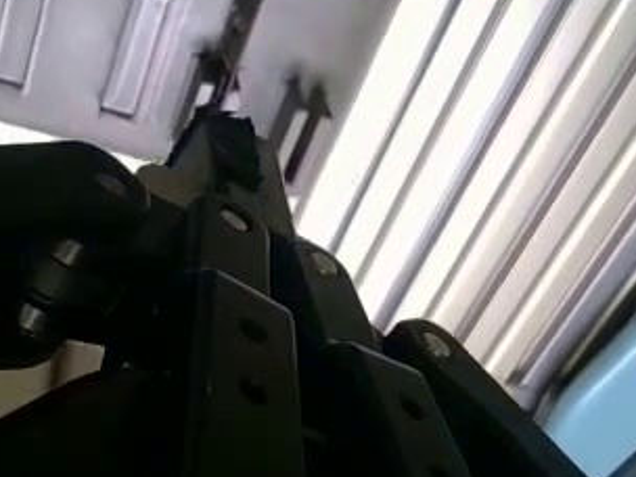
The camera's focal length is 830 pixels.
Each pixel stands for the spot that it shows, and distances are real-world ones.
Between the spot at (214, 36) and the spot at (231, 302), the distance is 22.3 cm.
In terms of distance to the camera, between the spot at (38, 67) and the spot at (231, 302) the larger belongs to the spot at (38, 67).
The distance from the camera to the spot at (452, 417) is 11.1 cm.
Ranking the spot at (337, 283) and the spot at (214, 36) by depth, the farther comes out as the spot at (214, 36).
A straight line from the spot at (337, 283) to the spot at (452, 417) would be 2.5 cm long.
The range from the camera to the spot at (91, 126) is 30.9 cm.
